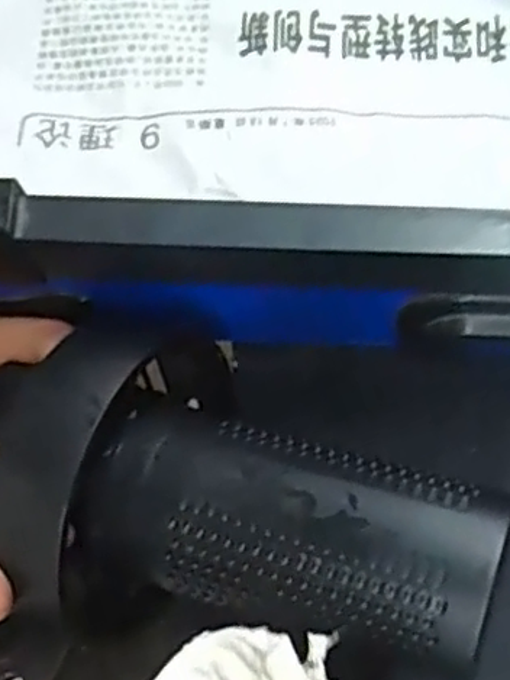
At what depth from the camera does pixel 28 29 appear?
0.939ft

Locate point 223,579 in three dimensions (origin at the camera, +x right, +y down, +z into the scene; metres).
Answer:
(-0.008, 0.064, 0.225)

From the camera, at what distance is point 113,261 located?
9.45 inches

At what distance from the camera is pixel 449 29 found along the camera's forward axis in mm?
267

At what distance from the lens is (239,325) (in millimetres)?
285

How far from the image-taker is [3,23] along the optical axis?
29.0 centimetres

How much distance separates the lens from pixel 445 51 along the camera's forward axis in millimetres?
265

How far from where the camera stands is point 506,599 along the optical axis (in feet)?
0.814

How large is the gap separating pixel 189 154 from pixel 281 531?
0.112m

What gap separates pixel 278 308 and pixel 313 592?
9.2 cm

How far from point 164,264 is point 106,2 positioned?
98 millimetres

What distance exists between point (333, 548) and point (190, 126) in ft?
0.425

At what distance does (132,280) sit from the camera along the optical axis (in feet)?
0.825

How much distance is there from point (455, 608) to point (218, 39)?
7.19 inches

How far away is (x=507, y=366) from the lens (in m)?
0.281

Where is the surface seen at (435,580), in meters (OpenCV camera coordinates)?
(0.044, 0.059, 0.202)

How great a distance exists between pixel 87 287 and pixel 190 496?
0.248 feet

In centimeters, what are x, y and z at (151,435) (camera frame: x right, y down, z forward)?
(-2.9, 2.7, 24.2)
